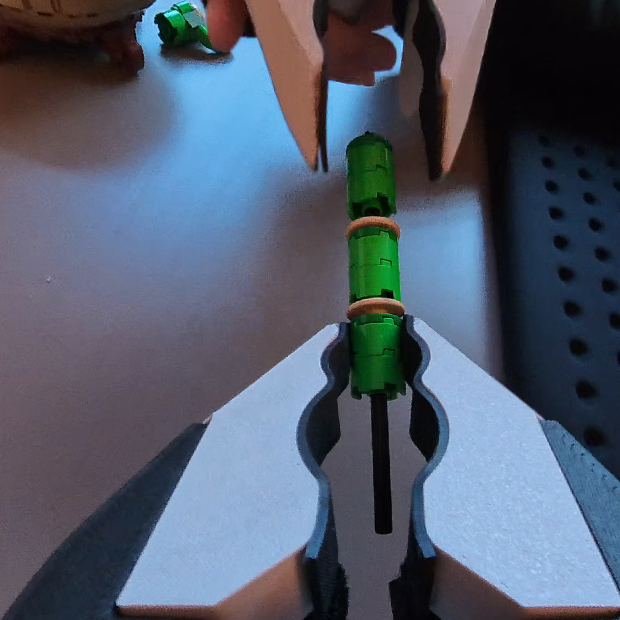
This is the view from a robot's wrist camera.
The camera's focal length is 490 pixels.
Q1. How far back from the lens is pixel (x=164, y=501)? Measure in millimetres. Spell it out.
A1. Eighty millimetres

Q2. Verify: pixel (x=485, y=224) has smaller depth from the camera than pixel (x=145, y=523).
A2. No

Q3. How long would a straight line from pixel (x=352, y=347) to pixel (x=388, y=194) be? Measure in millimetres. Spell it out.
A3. Fifty millimetres

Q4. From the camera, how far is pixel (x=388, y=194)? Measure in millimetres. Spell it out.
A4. One hundred fifty-six millimetres

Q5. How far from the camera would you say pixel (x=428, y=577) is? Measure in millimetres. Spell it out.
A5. Sixty-six millimetres

